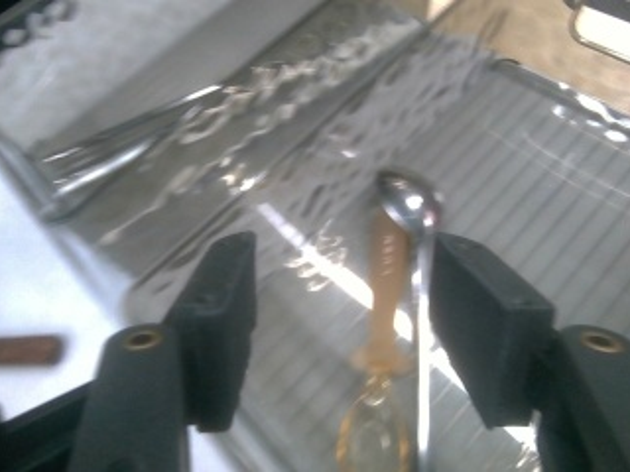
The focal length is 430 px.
[request] camera to the surface at (569,150) distance pls
[reply] It's roughly 24 cm from the lens.
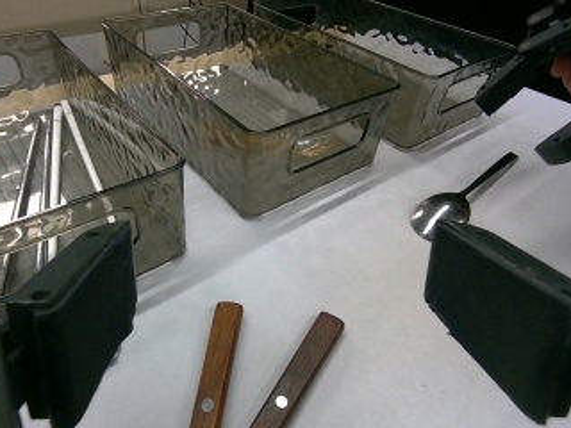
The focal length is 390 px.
[request] camera to the surface at (405,330) distance pls
[reply] It's roughly 24 cm from the lens.
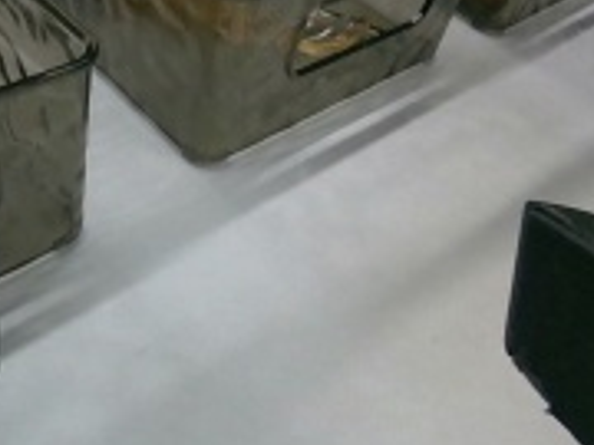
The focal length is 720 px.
[request] camera to the surface at (443,126) distance pls
[reply] It's roughly 32 cm from the lens.
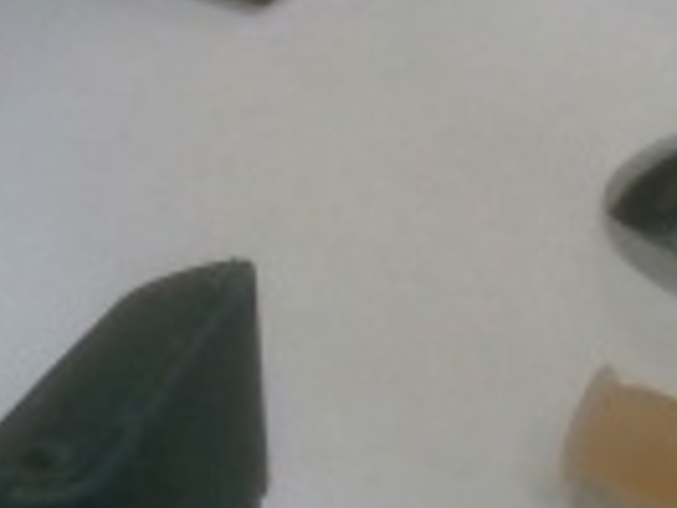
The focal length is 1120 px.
[request] camera to the surface at (243,64) distance pls
[reply] It's roughly 28 cm from the lens.
